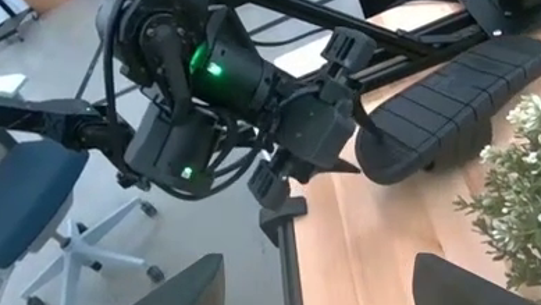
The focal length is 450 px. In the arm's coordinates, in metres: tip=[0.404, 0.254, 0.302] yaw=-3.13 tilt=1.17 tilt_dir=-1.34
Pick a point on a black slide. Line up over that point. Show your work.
Black slide: at (433, 120)
Where the gripper would land: below the image
Offset right in the image ≈ 0.038 m
Offset up in the image ≈ 0.301 m
Image right, in the arm's axes = (cos(yaw), sin(yaw)) = (cos(-3.13), sin(-3.13)) = (-1.000, -0.012)
Image up, in the arm's axes = (-sin(yaw), cos(yaw)) = (0.012, -1.000)
Move = offset right * image right + offset up * image up = 0.038 * (-1.000, -0.012) + 0.301 * (0.012, -1.000) = (-0.034, -0.301) m
Target = tip + move = (0.404, 0.254) + (-0.034, -0.301) = (0.370, -0.047) m
Distance to move = sqrt((-0.034)^2 + (-0.301)^2) = 0.303 m
Lined up before the move (within 0.02 m)? 0.303 >= 0.02, so no
